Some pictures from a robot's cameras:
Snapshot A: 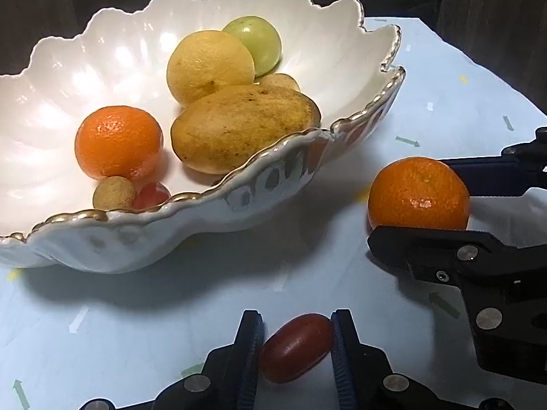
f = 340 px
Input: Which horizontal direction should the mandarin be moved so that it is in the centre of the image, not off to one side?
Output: right
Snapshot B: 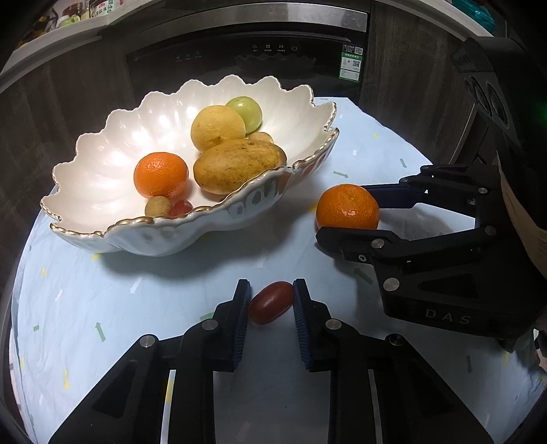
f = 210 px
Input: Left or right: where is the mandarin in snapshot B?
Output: left
